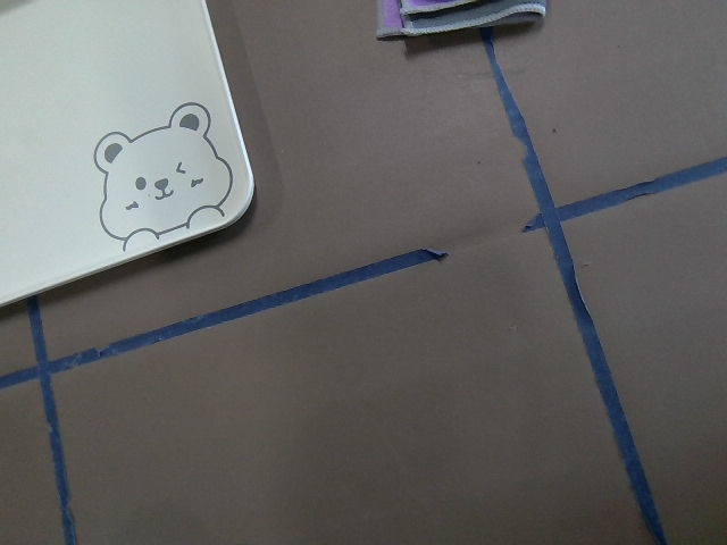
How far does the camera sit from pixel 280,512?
~0.363m
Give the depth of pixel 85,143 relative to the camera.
~0.428m
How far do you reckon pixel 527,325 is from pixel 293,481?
~0.193m
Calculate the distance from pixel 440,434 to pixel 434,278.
~0.105m
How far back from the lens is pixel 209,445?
~0.378m
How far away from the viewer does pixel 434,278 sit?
~0.365m
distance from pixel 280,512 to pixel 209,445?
~0.069m
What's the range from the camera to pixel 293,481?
~0.364m
